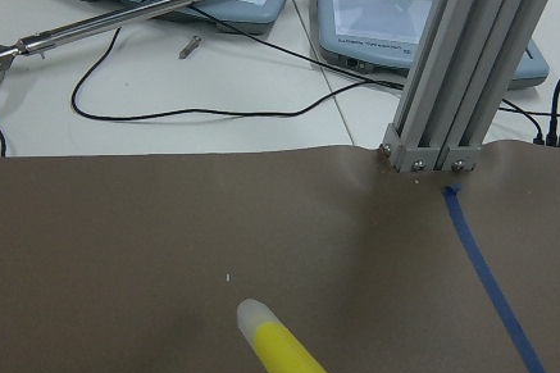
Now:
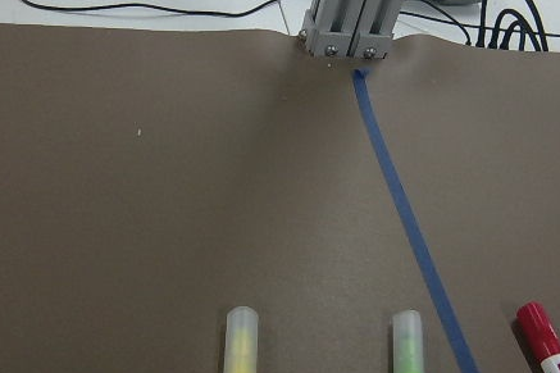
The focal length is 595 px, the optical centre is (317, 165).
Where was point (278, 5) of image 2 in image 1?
[334, 101]
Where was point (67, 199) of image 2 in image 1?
[159, 370]
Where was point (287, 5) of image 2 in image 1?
[343, 101]
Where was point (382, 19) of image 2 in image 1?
[473, 131]
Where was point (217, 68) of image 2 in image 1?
[300, 193]
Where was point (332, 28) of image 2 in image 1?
[420, 144]
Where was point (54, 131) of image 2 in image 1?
[138, 283]
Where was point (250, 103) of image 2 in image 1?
[340, 232]
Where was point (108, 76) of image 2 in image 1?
[188, 211]
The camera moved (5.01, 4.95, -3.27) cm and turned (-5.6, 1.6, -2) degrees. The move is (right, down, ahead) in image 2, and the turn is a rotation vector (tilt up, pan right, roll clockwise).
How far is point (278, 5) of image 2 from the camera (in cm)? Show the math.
In image 1: (334, 101)
Lens distortion: small
Corrected for the turn = (334, 101) rotated by (5.6, -1.6, 2) degrees = (321, 42)
Parallax in x = 321 − 278 = 43 px
Pixels from centre = 321 − 317 = 4 px
Depth = (focal length × move right − pixels from centre × move ahead) / parallax = (595 × 5.01 − 4 × (-3.27)) / 43 = (2980.95 − (-13.08)) / 43 = 2994.03 / 43 = 69.6 cm
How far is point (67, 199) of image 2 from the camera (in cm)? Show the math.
In image 1: (159, 370)
Lens distortion: small
Corrected for the turn = (159, 370) rotated by (5.6, -1.6, 2) degrees = (140, 302)
Parallax in y = 302 − 199 = 103 px
Pixels from centre = 302 − 165 = 137 px
Depth = (focal length × move down − pixels from centre × move ahead) / parallax = (595 × 4.95 − 137 × (-3.27)) / 103 = (2945.25 − (-447.99)) / 103 = 3393.24 / 103 = 32.9 cm
